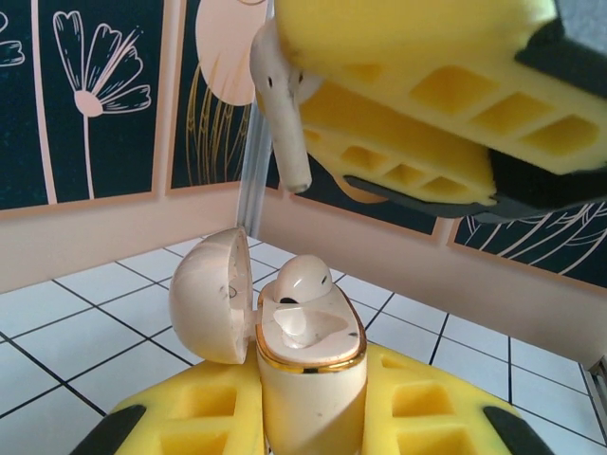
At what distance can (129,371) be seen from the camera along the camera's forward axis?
39.3 centimetres

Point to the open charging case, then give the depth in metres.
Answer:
(308, 380), 0.065 metres

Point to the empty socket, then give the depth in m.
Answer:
(296,327), 0.077 m

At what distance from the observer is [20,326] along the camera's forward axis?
16.71 inches

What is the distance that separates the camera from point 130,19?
518mm

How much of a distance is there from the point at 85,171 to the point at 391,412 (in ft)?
1.895

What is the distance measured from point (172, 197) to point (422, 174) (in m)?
0.655

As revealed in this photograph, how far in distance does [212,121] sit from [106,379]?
50.1cm

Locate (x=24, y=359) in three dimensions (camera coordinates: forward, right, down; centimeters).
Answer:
(38.0, -28.4, 13.3)

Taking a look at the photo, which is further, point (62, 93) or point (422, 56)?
point (62, 93)

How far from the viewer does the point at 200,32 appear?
24.85 inches

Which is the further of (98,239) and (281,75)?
(98,239)

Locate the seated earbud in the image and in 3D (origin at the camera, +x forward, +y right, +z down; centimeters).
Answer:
(302, 279), at (8.6, 0.0, 1.1)

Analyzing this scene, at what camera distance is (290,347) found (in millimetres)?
69

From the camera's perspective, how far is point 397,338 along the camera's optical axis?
55.2 cm

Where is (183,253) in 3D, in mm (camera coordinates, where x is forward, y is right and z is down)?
(696, -219, 44)

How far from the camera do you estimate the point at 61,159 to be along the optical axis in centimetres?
49.4

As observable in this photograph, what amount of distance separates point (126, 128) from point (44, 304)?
0.272 metres

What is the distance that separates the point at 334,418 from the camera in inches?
2.63

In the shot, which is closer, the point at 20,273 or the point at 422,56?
the point at 422,56
